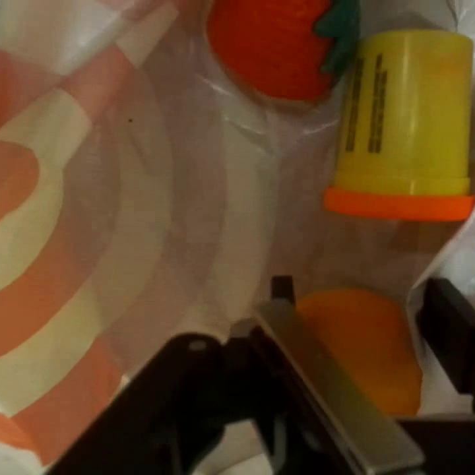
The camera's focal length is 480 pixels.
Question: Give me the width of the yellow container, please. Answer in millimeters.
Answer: Close to 39 mm.

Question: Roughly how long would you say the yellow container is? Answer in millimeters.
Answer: 55 mm or so.

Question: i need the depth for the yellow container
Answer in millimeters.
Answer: Depth: 144 mm.

